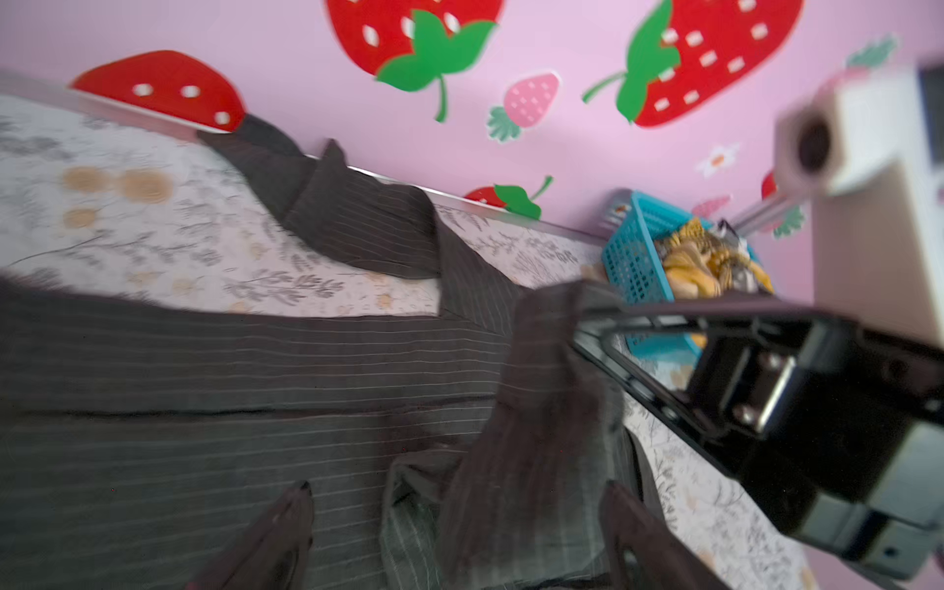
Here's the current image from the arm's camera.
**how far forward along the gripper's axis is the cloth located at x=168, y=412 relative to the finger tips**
roughly 13.3 centimetres

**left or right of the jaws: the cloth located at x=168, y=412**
left

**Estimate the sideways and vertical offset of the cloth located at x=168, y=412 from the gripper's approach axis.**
21.7 centimetres to the left, 8.9 centimetres down

